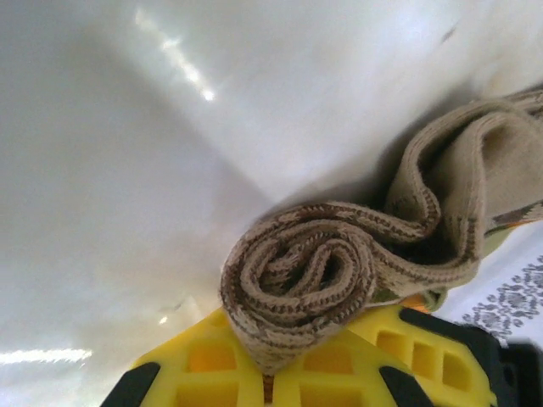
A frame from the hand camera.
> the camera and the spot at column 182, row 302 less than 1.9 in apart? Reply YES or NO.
NO
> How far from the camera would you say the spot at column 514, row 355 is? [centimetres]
That's 13 cm.
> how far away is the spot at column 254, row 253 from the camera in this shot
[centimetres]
I'd say 7 cm.
